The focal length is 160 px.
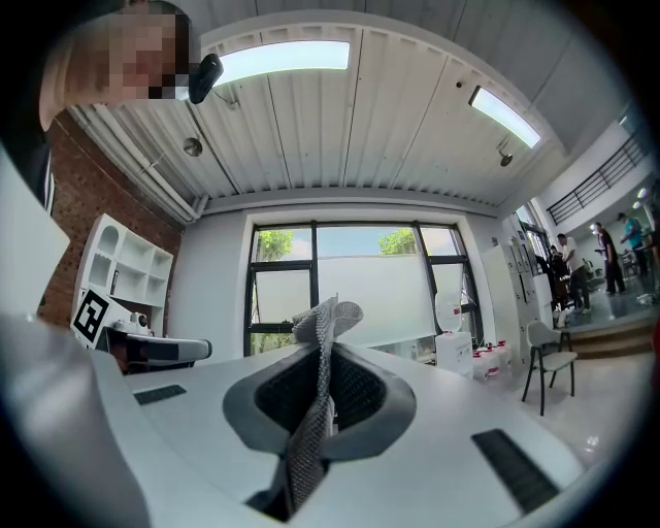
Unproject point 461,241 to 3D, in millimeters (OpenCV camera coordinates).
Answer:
(2448, -465, 2273)

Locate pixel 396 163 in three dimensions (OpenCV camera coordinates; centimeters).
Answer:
(88.8, -131.2, 164.9)

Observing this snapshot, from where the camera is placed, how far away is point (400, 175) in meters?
1.840

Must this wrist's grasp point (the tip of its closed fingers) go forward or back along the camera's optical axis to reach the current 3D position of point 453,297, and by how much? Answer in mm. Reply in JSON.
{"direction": "forward", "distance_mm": 1256}

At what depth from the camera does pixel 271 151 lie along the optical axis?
144.4 centimetres

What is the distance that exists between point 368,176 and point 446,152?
3.477 ft

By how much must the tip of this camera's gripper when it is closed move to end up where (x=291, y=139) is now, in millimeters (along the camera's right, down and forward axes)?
(-357, -1399, 1241)

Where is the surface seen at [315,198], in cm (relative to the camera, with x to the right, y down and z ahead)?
(-14.7, -93.0, 198.9)

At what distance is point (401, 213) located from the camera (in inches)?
86.35

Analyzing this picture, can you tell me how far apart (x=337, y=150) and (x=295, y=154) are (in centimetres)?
48.1

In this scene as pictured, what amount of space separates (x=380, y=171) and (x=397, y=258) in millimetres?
1257

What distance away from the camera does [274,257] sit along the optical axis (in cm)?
220.5

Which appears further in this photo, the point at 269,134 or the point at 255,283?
the point at 255,283

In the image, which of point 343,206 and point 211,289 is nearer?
point 211,289

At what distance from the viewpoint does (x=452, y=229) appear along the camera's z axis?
95.87 inches

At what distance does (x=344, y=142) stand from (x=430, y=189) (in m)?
1.575

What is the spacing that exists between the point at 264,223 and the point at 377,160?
182.5 centimetres

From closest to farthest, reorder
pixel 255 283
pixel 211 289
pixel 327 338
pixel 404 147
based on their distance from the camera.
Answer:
pixel 327 338 → pixel 404 147 → pixel 211 289 → pixel 255 283

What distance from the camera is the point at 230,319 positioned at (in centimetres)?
158.9

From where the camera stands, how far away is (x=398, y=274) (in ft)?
7.030

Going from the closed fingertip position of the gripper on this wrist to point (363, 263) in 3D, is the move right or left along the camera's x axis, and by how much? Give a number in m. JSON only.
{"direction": "right", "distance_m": 0.544}

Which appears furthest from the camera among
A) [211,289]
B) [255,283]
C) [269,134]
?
[255,283]

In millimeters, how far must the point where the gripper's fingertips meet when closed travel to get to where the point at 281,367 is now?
38

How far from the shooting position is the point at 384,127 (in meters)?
1.217

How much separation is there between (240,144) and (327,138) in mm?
938

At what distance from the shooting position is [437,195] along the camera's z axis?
2094 millimetres

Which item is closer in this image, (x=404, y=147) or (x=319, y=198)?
(x=404, y=147)
